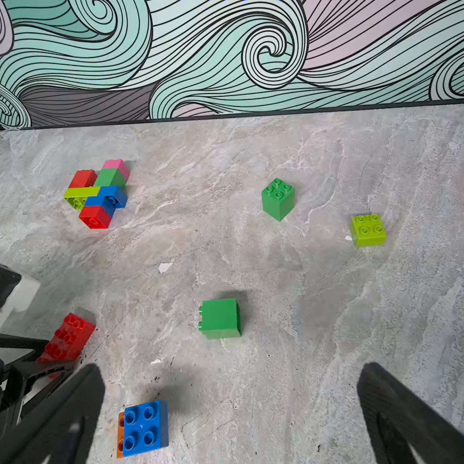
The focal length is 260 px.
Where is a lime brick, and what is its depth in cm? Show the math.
Position in the image: (367, 229)
Endpoints: (366, 214), (369, 246)
Apparent size = √((369 − 366)² + (246 − 214)²) = 32 px
True size ≈ 3.8 cm
Distance = focal length × true size ÷ apparent size = 260 × 3.8 ÷ 32 = 30.9 cm
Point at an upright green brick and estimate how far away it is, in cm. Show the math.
Position in the image: (278, 198)
Endpoints: (267, 213), (288, 184)
Apparent size = √((288 − 267)² + (213 − 184)²) = 36 px
True size ≈ 4.8 cm
Distance = focal length × true size ÷ apparent size = 260 × 4.8 ÷ 36 = 34.7 cm
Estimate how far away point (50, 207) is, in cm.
48.1
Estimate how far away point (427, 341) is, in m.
0.267
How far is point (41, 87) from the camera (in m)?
0.598
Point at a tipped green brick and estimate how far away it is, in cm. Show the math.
Position in the image: (220, 319)
Endpoints: (200, 320), (240, 318)
Apparent size = √((240 − 200)² + (320 − 318)²) = 40 px
True size ≈ 4.4 cm
Distance = focal length × true size ÷ apparent size = 260 × 4.4 ÷ 40 = 28.6 cm
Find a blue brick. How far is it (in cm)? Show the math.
Position in the image: (146, 427)
Endpoints: (122, 429), (168, 428)
Apparent size = √((168 − 122)² + (429 − 428)²) = 46 px
True size ≈ 3.9 cm
Distance = focal length × true size ÷ apparent size = 260 × 3.9 ÷ 46 = 22.0 cm
